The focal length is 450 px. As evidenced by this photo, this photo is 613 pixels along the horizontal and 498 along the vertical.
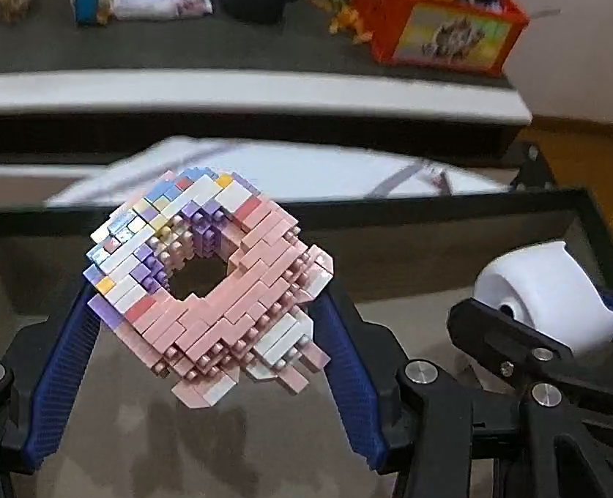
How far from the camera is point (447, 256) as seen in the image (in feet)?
0.690

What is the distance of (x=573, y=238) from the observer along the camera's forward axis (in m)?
0.216

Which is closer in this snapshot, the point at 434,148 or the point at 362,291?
the point at 362,291

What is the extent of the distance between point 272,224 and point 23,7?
902 millimetres

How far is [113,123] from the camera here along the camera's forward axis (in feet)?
2.167

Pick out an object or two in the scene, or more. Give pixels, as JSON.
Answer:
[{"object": "brick ring", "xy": [204, 273]}]

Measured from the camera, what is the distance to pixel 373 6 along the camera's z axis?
80.6 centimetres

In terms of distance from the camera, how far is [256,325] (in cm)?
10.0

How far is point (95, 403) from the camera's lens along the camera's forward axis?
0.157m

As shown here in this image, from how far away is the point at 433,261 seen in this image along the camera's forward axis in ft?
0.690

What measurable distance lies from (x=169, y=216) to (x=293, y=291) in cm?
3.6

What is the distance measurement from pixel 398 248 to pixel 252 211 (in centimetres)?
10.3

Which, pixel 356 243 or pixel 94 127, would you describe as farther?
pixel 94 127

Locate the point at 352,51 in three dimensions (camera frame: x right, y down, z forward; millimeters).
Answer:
(102, -375, 818)

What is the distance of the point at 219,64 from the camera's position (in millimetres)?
718

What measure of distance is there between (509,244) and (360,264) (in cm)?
8.5

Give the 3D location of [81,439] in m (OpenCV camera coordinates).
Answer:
(-0.081, 0.078, 0.149)

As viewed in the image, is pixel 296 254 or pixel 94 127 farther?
pixel 94 127
